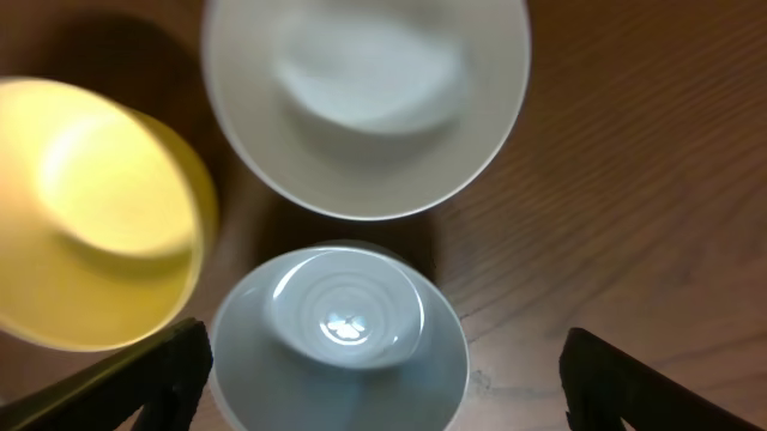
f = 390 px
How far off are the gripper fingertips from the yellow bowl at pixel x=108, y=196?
around 18.5 cm
